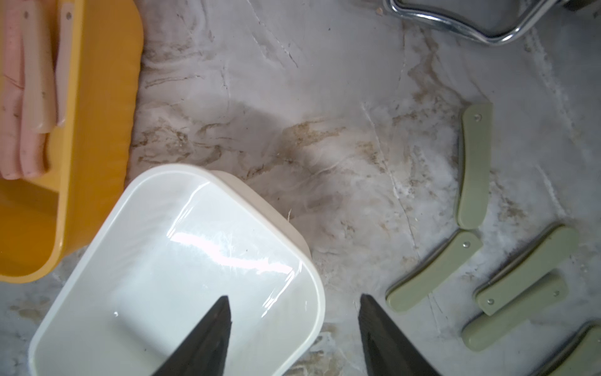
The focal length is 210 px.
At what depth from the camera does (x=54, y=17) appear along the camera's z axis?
0.18 m

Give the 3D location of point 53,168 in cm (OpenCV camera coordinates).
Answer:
(-24.2, -1.7, 20.9)

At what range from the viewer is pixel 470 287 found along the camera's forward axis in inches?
8.11

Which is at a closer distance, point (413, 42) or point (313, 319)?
point (313, 319)

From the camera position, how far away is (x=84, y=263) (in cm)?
14.7

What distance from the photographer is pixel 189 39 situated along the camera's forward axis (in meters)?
0.19

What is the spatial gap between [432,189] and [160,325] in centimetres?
31.4

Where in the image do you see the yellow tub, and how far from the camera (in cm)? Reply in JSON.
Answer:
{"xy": [104, 97], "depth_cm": 15.3}

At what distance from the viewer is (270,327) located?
21.1 cm

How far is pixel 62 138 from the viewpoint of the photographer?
8.08 inches

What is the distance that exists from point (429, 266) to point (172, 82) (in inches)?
11.22

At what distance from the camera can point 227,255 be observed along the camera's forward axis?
211 millimetres

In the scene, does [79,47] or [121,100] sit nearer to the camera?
[79,47]

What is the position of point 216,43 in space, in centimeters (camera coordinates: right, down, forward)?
(-7.1, -11.7, 18.5)

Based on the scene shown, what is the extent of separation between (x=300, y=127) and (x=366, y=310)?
143 mm

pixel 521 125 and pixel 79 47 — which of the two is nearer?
pixel 79 47

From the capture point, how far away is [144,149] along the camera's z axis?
8.04 inches

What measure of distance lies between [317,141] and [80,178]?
0.18 metres
